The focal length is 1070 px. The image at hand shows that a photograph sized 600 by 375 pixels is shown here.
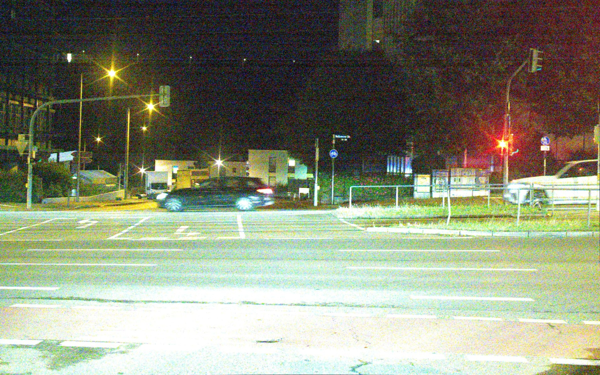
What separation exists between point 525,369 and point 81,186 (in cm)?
6295

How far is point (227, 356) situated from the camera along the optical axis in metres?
9.03

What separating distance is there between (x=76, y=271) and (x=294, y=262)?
12.4ft

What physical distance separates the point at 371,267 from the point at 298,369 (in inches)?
345

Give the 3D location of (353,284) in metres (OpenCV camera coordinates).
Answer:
(0.77, 1.39, 14.82)

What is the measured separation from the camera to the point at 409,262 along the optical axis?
718 inches

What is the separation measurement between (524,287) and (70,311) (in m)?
6.42

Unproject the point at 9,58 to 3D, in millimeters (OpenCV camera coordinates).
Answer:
(-18144, -7858, 67451)

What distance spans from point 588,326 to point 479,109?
4029cm

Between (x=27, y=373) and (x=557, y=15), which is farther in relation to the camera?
(x=557, y=15)

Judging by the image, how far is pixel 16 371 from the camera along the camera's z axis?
8198 millimetres

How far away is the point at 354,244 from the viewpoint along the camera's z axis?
21.5 m

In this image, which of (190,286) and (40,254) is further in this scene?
(40,254)

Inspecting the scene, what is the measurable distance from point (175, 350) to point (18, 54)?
60927mm

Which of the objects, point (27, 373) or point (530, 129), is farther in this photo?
point (530, 129)

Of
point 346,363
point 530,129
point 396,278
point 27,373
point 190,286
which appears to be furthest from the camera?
point 530,129

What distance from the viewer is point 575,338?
1049 centimetres

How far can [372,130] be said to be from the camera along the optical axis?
189ft

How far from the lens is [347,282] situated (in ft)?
49.9

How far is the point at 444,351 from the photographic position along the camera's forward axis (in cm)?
956

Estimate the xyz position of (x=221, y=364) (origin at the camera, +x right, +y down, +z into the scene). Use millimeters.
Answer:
(-619, 1453, 8665)

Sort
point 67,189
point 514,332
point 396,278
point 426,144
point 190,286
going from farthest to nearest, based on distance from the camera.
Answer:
point 67,189
point 426,144
point 396,278
point 190,286
point 514,332

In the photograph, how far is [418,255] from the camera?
19460 millimetres
